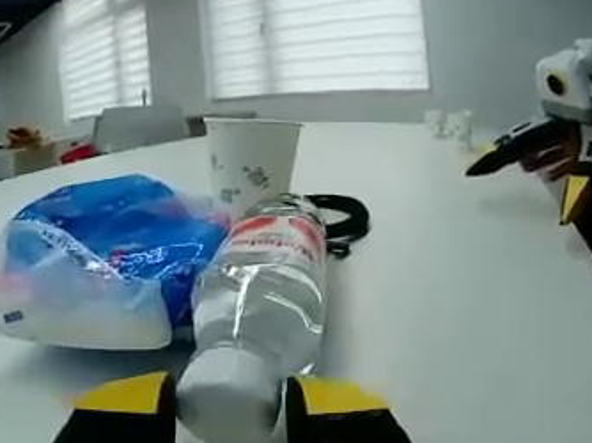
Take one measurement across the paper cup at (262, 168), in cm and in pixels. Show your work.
Real span: about 5.8 cm
Edge pixels: (211, 167), (291, 170)
Span in pixels = sqrt((291 - 211)^2 + (170 - 167)^2) = 80 px
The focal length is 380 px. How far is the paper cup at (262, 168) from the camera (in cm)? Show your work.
Depth = focal length * real span / span in pixels = 380 * 5.8 / 80 = 27.6 cm
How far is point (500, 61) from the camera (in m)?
1.74
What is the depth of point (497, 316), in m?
0.17
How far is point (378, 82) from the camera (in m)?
2.25
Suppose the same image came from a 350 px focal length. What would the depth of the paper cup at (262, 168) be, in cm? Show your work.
Depth = focal length * real span / span in pixels = 350 * 5.8 / 80 = 25.4 cm
